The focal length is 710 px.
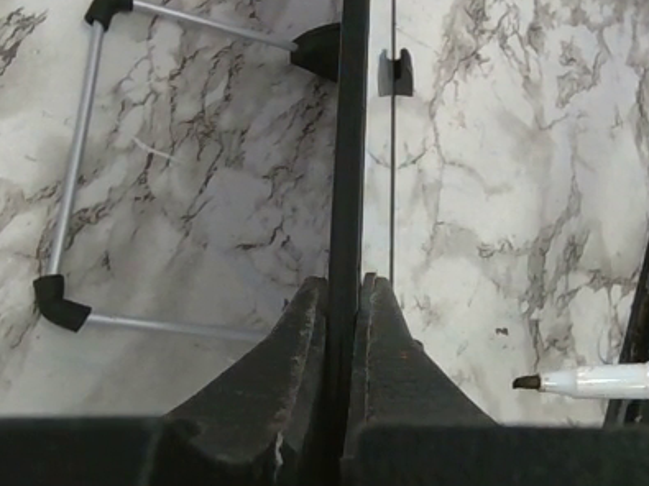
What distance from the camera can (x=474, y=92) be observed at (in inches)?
17.74

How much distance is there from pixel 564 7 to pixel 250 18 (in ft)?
0.94

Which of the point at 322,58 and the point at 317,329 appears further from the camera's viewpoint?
the point at 322,58

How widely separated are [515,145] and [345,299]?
1.186 feet

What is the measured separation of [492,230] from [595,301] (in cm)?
9.4

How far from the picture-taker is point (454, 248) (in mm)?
403

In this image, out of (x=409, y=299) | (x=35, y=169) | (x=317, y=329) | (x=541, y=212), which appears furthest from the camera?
(x=541, y=212)

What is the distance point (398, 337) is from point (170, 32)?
277 millimetres

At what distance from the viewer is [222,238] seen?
33.1 centimetres

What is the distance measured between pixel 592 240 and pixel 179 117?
28.9 centimetres

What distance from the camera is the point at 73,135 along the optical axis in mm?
309

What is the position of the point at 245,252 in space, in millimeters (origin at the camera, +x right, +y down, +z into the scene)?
(-36, 4, 335)

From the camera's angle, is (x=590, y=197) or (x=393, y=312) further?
(x=590, y=197)

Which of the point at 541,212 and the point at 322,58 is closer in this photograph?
the point at 322,58

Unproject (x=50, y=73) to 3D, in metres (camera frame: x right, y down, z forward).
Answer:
(-0.117, -0.073, 0.311)

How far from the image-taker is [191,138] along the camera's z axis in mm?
337

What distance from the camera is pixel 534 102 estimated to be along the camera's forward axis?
48.1 cm

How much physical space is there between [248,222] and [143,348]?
77 mm

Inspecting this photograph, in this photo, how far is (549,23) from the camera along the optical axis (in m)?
0.52

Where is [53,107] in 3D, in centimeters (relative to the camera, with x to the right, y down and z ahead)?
(-11.4, -5.8, 30.8)

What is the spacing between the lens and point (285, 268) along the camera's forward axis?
344mm

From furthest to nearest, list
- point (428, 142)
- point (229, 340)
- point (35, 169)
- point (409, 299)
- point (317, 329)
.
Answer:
point (428, 142) > point (409, 299) > point (229, 340) > point (35, 169) > point (317, 329)

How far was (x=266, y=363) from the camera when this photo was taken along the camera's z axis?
3.99 inches
